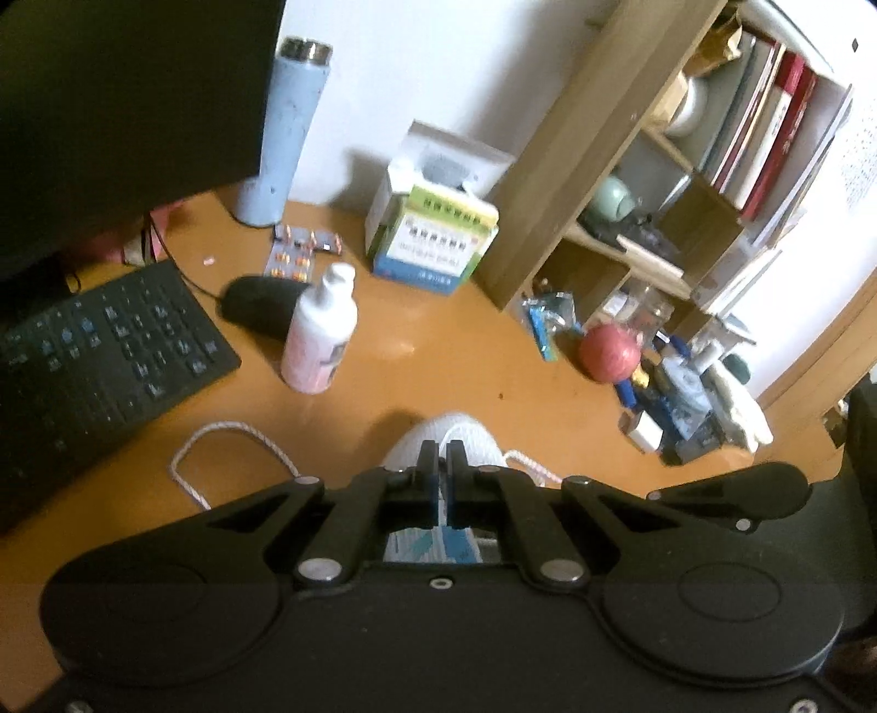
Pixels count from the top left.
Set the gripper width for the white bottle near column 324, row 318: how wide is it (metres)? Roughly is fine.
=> 0.04 m.
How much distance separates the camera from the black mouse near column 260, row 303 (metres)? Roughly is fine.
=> 0.32 m.
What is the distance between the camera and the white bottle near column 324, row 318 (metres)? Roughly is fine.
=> 0.27 m.
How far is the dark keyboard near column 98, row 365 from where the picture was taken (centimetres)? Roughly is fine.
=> 21 cm.
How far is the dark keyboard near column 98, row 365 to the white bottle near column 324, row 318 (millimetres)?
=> 173 mm.
